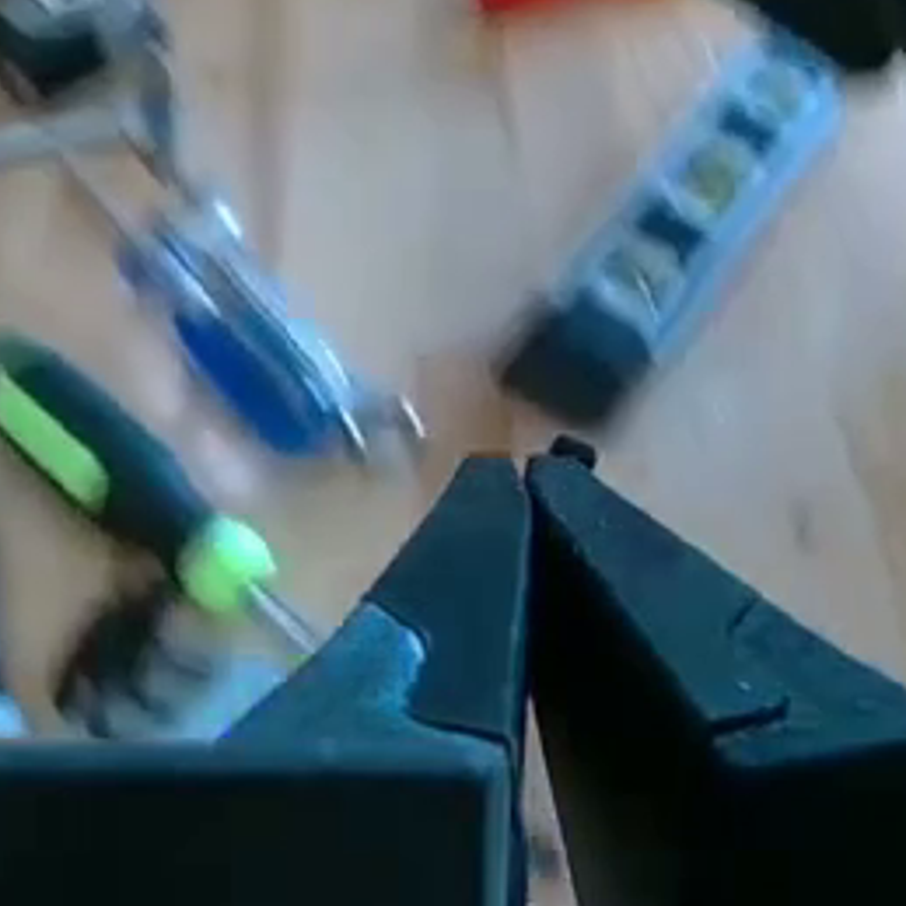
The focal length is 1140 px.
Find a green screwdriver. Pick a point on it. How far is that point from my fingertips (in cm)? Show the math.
Where the fingertips would meet: at (529, 500), depth ≈ 10.9 cm
Green screwdriver: at (106, 463), depth ≈ 30.8 cm
Forward = object depth - fingertip depth = 30.8 - 10.9 = 19.9 cm
Right of the fingertips ≈ -9.6 cm
Down from the fingertips ≈ 2.4 cm
Straight-line distance = √(forward² + right² + down²) = √(19.9² + (-9.6)² + 2.4²) = 22.2 cm
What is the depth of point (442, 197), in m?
0.412
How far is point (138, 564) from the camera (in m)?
0.314
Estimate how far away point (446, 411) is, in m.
0.350
